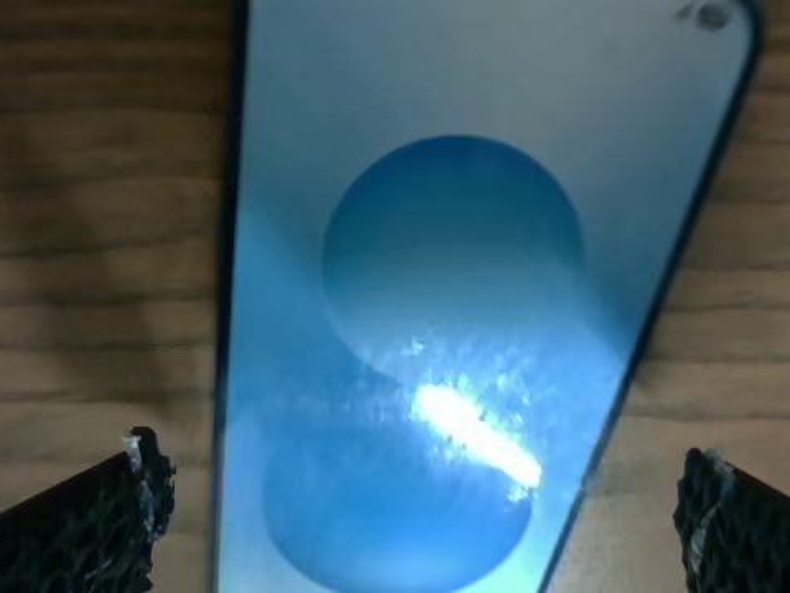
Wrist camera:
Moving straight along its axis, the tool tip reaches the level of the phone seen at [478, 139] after 1.8cm.
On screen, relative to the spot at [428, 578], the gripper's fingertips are higher.
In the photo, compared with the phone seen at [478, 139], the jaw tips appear lower.
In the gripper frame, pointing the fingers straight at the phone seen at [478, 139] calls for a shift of 0.9cm right and 5.7cm up.
